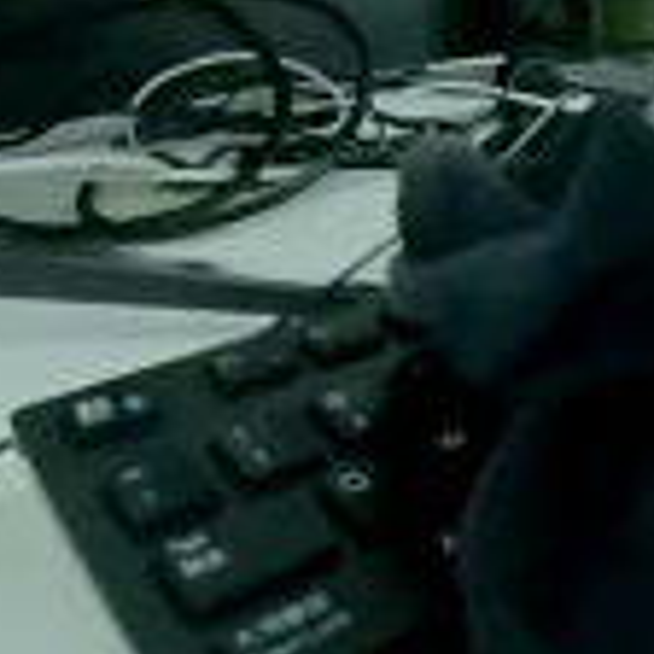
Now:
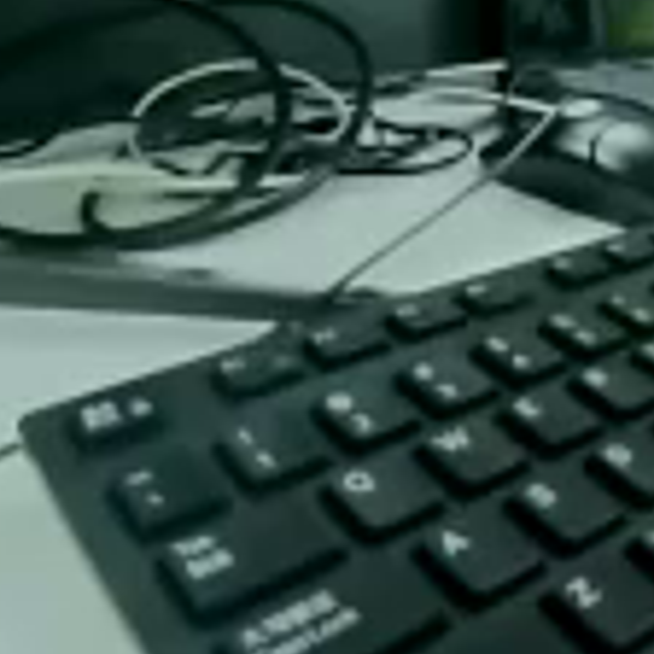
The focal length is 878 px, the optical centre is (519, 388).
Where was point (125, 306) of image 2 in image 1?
[121, 299]
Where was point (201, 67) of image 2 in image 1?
[200, 57]
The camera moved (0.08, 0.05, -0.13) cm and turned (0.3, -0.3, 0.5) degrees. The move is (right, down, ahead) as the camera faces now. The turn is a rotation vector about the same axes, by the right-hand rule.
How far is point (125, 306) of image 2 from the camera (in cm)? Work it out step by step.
Match in image 1: (121, 299)
Lens distortion: too large to triangulate
Depth ≈ 22.6 cm
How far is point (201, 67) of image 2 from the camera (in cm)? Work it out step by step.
Match in image 1: (200, 57)
Lens distortion: too large to triangulate
Depth ≈ 39.5 cm
